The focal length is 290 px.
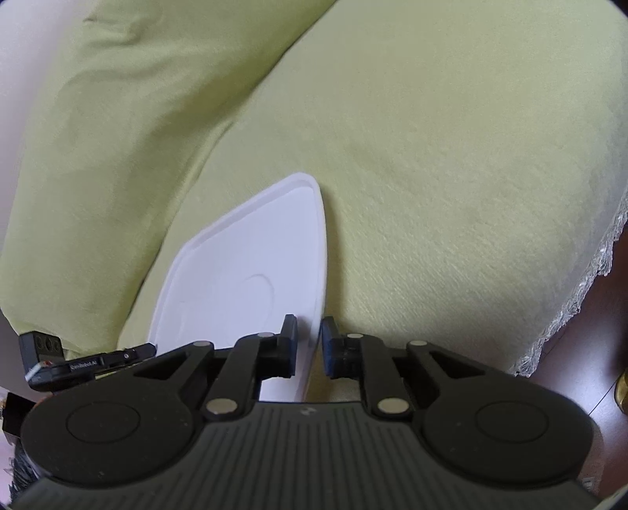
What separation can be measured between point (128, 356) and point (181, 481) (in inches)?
10.53

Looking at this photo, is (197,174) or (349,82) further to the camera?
(197,174)

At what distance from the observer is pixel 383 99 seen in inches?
8.17

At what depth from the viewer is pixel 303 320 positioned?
14.9 cm

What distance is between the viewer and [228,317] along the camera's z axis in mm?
197

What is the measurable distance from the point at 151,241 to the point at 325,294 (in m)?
0.53

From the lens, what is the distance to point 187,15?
400 mm

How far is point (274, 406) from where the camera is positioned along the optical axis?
2.24 inches

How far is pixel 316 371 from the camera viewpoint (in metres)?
0.14

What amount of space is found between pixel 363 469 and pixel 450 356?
1.99 inches

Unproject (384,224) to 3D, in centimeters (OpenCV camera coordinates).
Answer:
(4.4, -1.7, 16.5)

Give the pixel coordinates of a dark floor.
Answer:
[588,372]

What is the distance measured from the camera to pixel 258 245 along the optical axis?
21.0 cm

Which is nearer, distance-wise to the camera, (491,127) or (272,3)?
(491,127)

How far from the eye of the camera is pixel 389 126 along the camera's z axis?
0.19m

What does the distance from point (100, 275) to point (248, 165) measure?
1.560 ft

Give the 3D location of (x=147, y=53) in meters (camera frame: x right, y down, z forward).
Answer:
(-0.321, -0.399, 0.418)

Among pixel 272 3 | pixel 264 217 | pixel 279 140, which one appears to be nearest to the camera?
pixel 264 217
